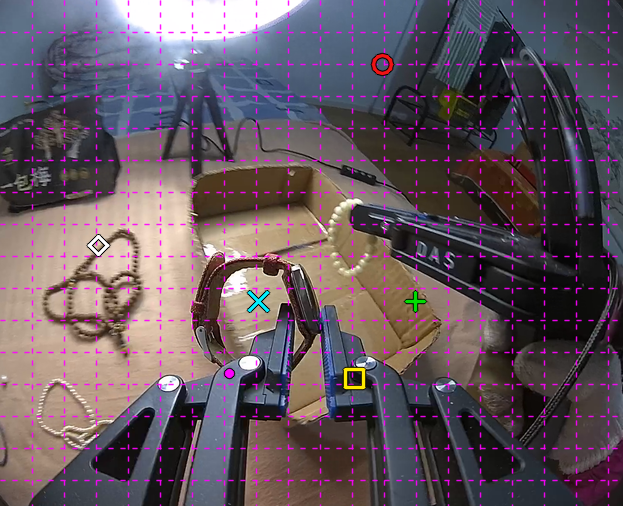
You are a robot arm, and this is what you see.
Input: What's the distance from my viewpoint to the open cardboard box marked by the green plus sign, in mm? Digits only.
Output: 246
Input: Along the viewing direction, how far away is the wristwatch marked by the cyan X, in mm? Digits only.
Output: 253
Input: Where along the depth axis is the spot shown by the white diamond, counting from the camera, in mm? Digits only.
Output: 236
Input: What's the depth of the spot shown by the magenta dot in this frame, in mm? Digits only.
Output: 71
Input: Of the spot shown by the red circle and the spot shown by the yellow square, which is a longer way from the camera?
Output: spot shown by the red circle
